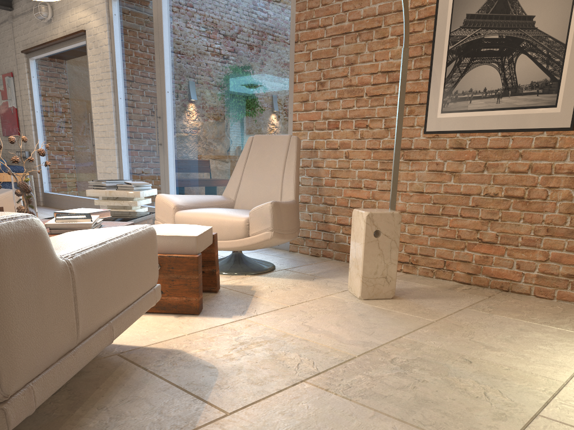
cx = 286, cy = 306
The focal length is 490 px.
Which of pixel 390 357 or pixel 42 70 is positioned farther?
pixel 42 70

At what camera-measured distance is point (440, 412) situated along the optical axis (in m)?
1.59

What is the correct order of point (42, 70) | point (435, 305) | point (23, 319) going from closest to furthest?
point (23, 319) < point (435, 305) < point (42, 70)

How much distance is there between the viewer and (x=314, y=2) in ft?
12.3

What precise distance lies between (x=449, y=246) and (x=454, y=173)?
49 centimetres

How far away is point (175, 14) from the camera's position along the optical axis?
5028 mm

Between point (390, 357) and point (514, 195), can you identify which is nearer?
point (390, 357)

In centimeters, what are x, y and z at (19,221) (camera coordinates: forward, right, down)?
(106, -58, -18)

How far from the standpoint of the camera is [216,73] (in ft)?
15.7

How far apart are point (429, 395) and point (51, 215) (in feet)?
21.5

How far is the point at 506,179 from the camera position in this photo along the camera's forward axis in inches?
120

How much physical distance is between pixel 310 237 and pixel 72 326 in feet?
10.2

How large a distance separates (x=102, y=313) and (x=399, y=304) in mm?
1821

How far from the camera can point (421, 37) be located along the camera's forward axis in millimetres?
3242

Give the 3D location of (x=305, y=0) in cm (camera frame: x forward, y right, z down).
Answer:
(380, 15, -238)

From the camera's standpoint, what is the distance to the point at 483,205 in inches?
125

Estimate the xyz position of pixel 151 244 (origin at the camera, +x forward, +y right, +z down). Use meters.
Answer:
(1.90, -0.53, -0.24)

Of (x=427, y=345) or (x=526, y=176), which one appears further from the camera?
(x=526, y=176)

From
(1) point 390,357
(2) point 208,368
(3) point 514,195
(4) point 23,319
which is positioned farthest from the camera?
(3) point 514,195

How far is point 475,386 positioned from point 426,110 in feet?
7.25

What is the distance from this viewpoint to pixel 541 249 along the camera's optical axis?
299cm

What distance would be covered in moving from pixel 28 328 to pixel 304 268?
9.10 feet

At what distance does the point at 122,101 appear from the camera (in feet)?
19.6
